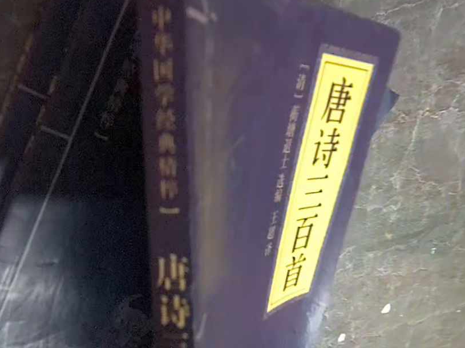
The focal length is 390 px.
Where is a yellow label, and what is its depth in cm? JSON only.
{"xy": [342, 82], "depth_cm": 14.1}
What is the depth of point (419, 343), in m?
0.37
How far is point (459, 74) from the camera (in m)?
0.25
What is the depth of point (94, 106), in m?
0.12
